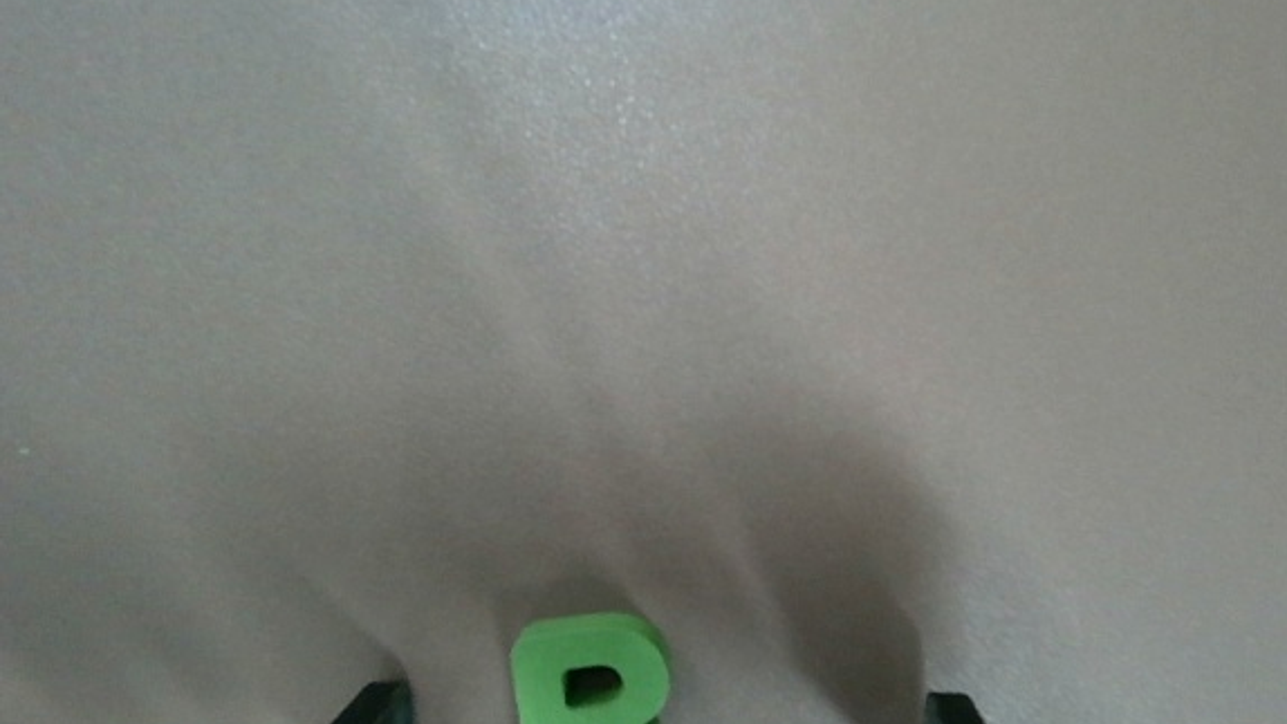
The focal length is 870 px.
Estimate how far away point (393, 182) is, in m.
0.14
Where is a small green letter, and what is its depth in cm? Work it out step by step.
Position in the image: (590, 673)
Edges: (521, 723), (661, 703)
Size in pixels = √((661 - 521)² + (723 - 703)²) = 141 px
Physical size ≈ 2.3 cm
Distance from the camera = focal length · physical size / size in pixels = 870 · 2.3 / 141 = 14.2 cm
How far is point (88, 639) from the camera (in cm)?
14.0
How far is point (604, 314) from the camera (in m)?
0.14
